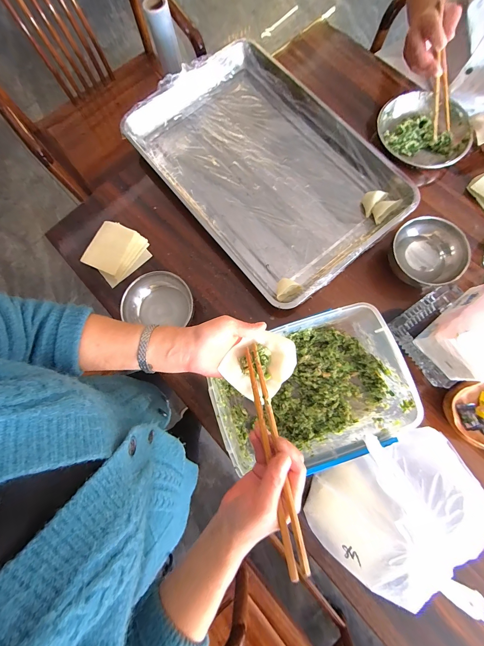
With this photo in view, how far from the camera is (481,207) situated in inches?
22.74

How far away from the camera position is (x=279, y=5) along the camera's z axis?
1.787 meters

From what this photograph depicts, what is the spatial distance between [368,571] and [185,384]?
401mm

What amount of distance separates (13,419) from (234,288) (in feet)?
1.403

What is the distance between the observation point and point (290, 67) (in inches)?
24.23

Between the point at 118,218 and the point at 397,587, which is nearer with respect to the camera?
the point at 397,587

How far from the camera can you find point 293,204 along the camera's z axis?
0.589 m

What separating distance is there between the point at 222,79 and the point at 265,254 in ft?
1.540

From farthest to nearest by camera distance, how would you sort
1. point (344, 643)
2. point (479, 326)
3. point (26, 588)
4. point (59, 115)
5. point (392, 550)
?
1. point (59, 115)
2. point (344, 643)
3. point (479, 326)
4. point (392, 550)
5. point (26, 588)

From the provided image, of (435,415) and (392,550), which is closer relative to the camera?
(392,550)

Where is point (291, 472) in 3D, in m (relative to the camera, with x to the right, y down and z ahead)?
(0.053, 0.160, 0.278)

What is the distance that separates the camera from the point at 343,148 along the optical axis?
0.599m

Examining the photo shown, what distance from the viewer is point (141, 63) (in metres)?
1.090

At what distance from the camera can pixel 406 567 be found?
0.336 meters

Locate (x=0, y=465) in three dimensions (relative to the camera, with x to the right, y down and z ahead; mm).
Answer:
(-159, 94, 171)

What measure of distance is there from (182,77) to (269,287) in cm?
54.3

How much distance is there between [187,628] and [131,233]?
2.055 ft

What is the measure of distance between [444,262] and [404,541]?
46.0 centimetres

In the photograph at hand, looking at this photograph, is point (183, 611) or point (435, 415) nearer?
point (183, 611)

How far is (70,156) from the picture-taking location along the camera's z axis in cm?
111.6

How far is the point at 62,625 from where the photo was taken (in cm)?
15.2

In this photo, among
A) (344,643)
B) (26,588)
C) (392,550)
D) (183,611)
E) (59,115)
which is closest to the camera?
(26,588)

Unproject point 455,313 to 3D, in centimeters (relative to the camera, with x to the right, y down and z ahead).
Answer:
(36.3, -1.5, 44.1)
